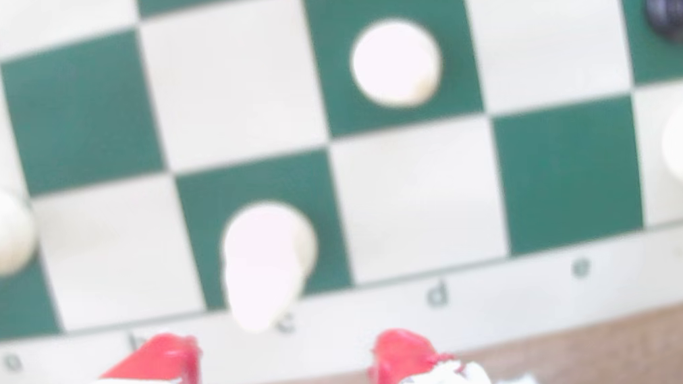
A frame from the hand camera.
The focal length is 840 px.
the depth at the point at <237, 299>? 165 millimetres.
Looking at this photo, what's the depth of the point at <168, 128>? 192 millimetres.
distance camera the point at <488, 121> 194 millimetres.
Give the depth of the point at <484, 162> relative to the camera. 196 millimetres.
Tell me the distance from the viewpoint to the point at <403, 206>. 198 millimetres.
